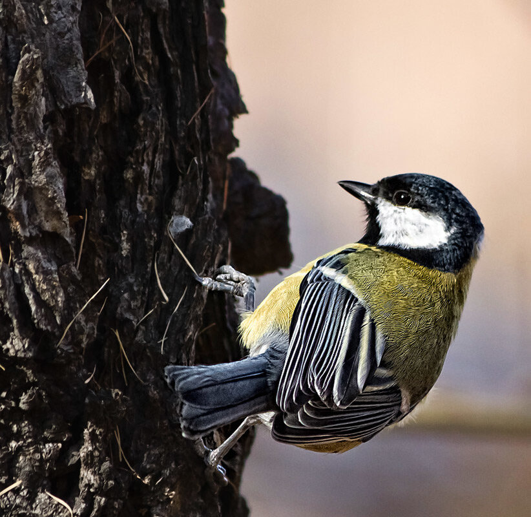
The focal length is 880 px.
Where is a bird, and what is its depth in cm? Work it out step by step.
Position in the image: (345, 326)
Endpoints: (208, 455), (475, 209)
Span in the image = sqrt((475 - 208)^2 + (455 - 209)^2) = 363 px
True span: about 11.0 cm
Distance from the camera = focal length * true span / span in the image = 880 * 11.0 / 363 = 26.7 cm
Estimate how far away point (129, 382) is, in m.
0.256
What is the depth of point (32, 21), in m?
0.240
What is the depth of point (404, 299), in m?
0.272
